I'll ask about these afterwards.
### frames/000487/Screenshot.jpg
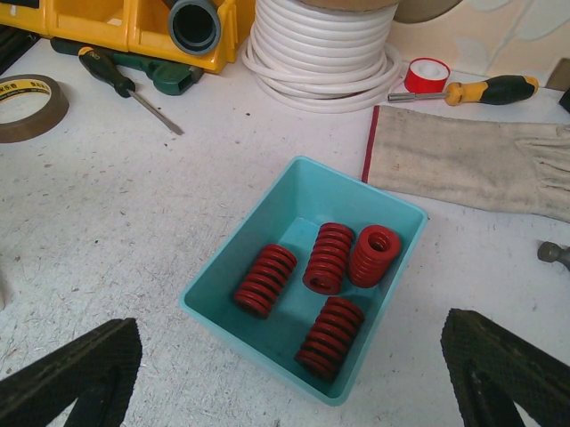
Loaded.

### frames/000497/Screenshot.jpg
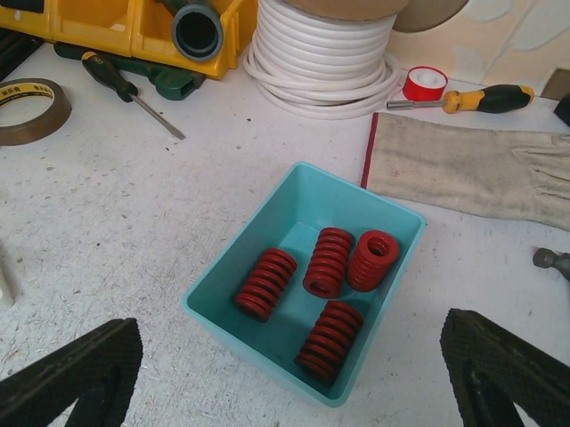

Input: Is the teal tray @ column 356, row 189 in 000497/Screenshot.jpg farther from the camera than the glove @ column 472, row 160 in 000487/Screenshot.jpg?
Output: No.
